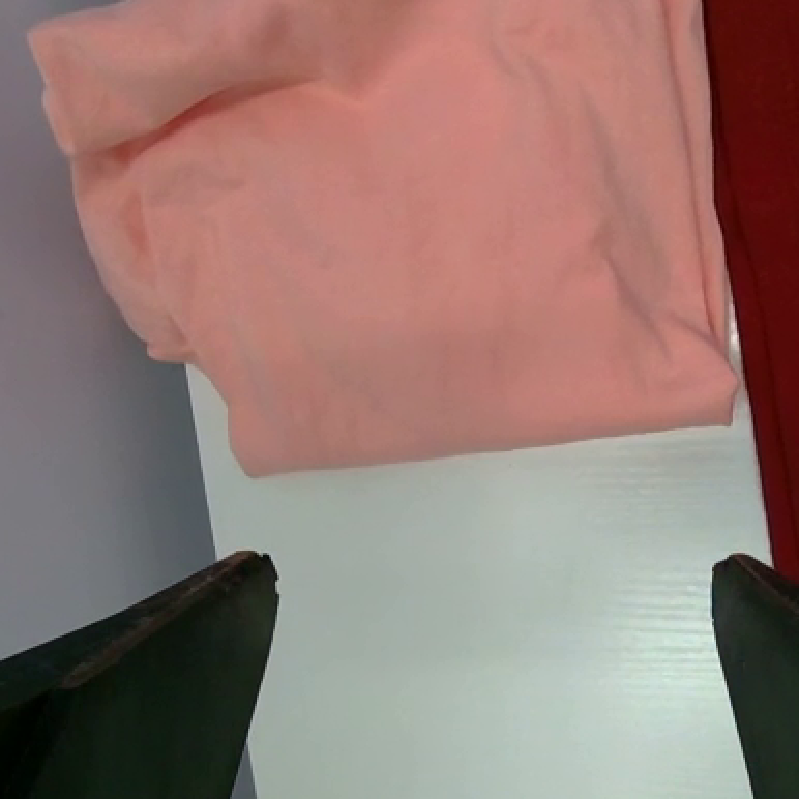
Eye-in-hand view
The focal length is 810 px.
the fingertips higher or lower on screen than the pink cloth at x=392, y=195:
lower
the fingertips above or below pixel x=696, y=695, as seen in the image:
above
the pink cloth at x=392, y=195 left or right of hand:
left
